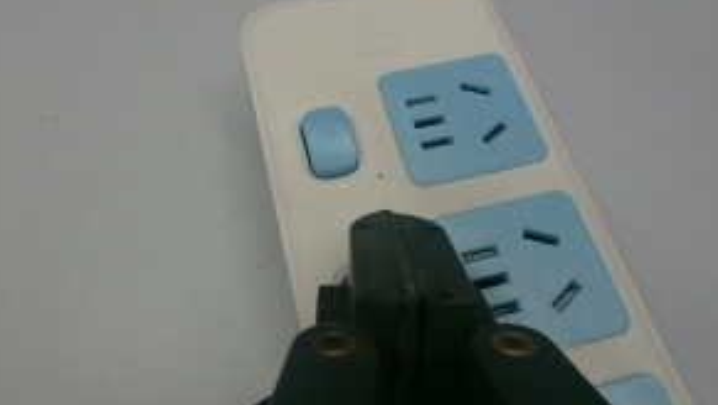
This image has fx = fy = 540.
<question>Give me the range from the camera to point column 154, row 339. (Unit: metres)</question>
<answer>About 0.134 metres</answer>
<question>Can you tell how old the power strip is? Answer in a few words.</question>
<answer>No, can't tell its age</answer>
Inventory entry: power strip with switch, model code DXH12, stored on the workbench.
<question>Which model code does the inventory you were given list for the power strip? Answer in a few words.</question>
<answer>DXH12</answer>
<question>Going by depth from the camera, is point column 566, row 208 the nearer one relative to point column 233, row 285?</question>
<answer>Yes</answer>
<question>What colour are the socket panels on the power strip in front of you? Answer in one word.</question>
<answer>Blue</answer>
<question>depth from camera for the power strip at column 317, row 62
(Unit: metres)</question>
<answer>About 0.141 metres</answer>
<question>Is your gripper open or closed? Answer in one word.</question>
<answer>Closed</answer>
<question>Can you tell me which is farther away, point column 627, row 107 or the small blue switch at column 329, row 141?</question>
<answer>Point column 627, row 107</answer>
